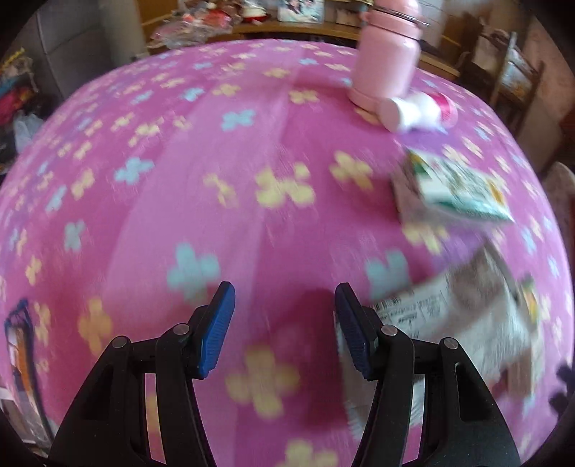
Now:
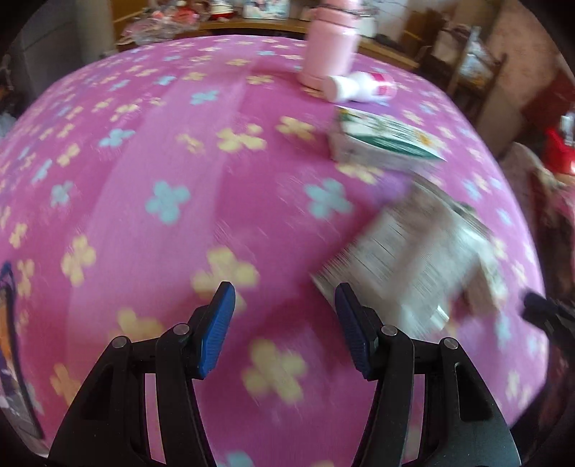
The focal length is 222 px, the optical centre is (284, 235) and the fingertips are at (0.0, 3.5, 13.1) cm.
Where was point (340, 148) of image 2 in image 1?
[409, 206]
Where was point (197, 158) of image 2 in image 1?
[228, 214]
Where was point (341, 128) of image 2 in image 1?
[412, 183]
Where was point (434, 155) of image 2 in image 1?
[507, 216]
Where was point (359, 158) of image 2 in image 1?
[427, 219]
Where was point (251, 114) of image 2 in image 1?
[295, 148]
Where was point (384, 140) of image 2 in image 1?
[460, 202]
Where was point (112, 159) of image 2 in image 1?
[127, 201]
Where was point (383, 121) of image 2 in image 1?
[458, 172]
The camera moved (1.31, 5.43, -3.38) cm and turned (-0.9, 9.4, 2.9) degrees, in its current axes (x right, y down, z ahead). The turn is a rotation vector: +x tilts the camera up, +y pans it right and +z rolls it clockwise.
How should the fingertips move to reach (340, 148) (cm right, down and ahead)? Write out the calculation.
Match in image 1: (409, 206)
Lens distortion: too large to triangulate
Depth by eye: about 18.4 cm
Right of the camera: about 5.0 cm
Down from the camera: about -7.8 cm
From the fingertips = (right, down, depth) - fingertips = (5.0, -7.8, 18.4) - (0.0, 3.5, 13.1) = (5.0, -11.3, 5.3) cm
If I closed now, would that point be between the fingertips? no
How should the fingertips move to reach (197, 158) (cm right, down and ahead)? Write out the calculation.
Match in image 1: (228, 214)
Lens distortion: too large to triangulate
Depth by eye: about 18.0 cm
Right of the camera: about -7.8 cm
Down from the camera: about -6.8 cm
From the fingertips = (right, down, depth) - fingertips = (-7.8, -6.8, 18.0) - (0.0, 3.5, 13.1) = (-7.8, -10.3, 4.9) cm
If I closed now, would that point be between the fingertips? no
